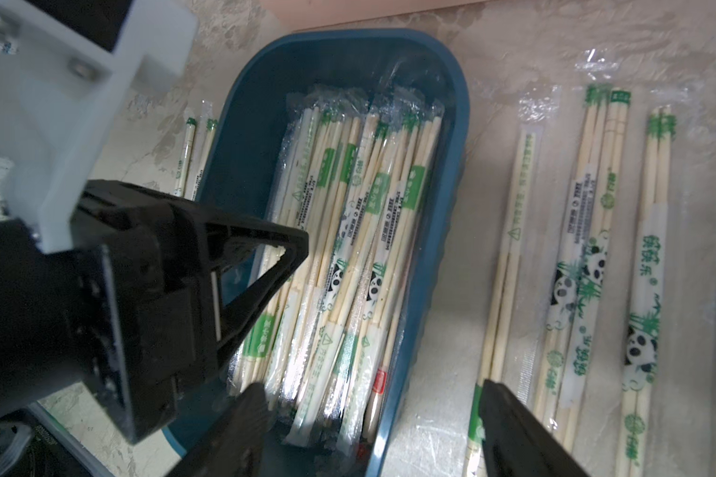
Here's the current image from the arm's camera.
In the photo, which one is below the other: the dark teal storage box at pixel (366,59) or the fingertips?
the fingertips
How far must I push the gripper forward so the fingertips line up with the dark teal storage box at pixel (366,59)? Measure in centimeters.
15.2 cm
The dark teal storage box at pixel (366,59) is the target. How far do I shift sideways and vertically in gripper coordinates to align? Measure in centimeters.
left: 0.6 cm, then up: 8.7 cm
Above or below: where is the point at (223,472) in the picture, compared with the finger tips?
below
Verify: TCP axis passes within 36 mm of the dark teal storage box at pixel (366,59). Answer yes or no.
no
